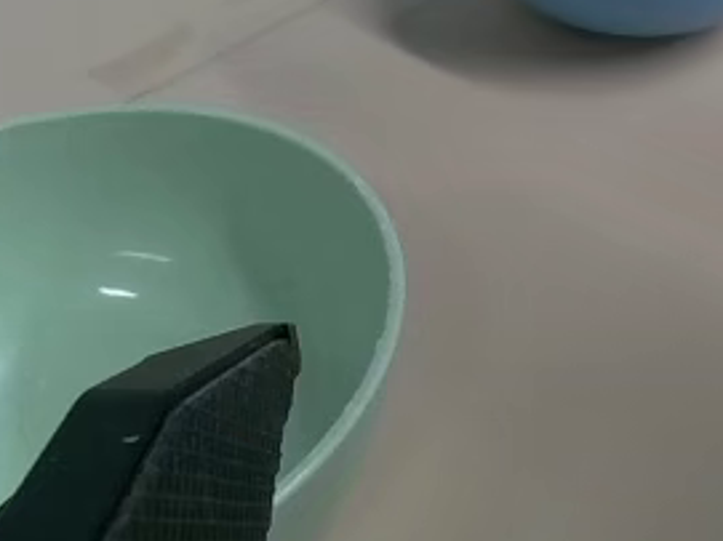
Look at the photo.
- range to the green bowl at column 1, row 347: 269 mm
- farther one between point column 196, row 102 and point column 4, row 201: point column 196, row 102
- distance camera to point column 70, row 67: 387 mm
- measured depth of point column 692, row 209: 286 mm
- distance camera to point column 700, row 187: 293 mm
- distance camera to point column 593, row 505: 221 mm
